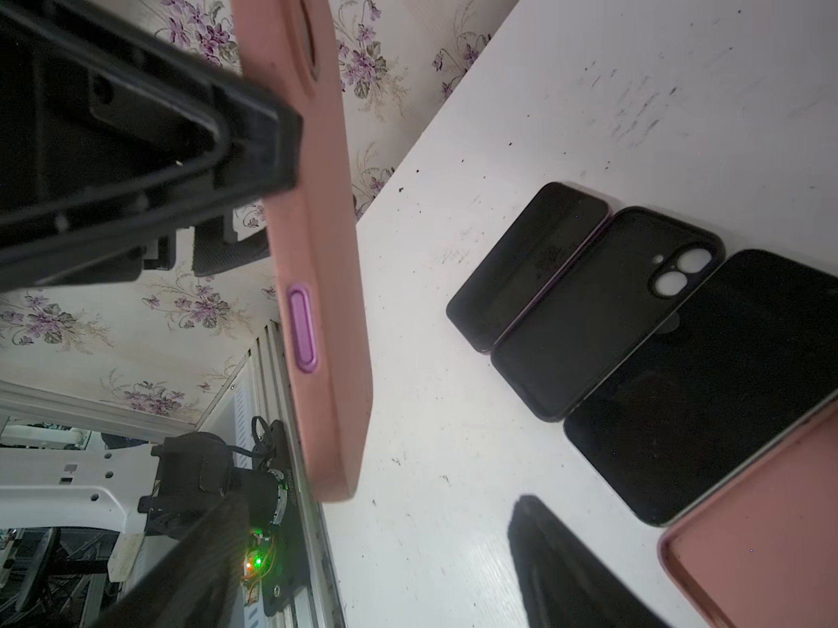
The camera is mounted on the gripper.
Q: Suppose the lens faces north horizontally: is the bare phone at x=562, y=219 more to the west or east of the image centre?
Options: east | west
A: east
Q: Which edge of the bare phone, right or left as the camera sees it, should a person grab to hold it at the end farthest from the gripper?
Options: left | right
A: right
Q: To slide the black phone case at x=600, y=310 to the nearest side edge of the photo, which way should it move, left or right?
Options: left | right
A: right
